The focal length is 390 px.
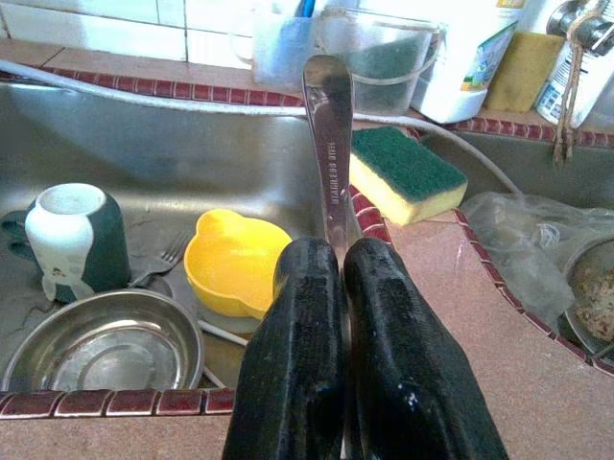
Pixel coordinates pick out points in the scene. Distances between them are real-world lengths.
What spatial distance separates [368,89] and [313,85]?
0.275 meters

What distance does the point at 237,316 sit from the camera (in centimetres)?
35.5

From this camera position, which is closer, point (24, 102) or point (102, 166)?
point (24, 102)

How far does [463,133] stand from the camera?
456 millimetres

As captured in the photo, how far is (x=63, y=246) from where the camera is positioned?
333 millimetres

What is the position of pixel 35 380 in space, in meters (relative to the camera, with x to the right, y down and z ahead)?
(-0.217, 0.119, 0.306)

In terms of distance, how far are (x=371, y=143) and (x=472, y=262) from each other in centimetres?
12.5

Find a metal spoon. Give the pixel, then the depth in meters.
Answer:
(328, 144), 0.124 meters

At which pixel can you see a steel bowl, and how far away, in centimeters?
(106, 347), 34.2 centimeters

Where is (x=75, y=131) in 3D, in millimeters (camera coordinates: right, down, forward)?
(-248, -105, 410)

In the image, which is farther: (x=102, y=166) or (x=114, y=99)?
(x=102, y=166)

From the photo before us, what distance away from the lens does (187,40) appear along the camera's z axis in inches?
17.65

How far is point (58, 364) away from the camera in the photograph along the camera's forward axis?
322 millimetres

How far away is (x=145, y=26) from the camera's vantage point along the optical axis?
0.433 meters

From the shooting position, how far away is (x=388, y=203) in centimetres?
29.1

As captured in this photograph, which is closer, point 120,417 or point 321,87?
point 321,87

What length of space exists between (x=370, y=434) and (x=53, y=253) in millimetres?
360

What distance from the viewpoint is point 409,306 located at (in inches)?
2.72

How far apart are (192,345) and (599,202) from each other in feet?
1.916
